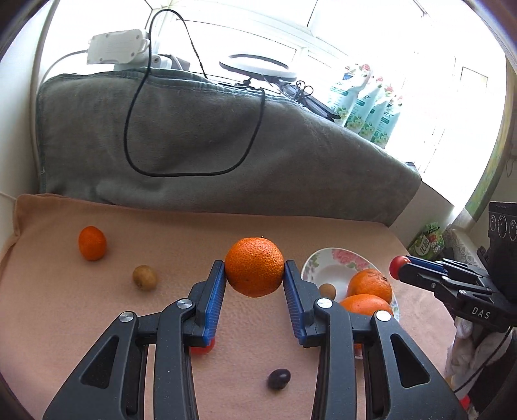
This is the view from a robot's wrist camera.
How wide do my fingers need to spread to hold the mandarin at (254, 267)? Somewhere near 0.034 meters.
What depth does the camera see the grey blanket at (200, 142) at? 0.226 meters from the camera.
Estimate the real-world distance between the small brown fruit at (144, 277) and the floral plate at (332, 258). About 0.260 meters apart.
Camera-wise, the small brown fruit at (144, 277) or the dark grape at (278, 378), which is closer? The nearer one is the dark grape.
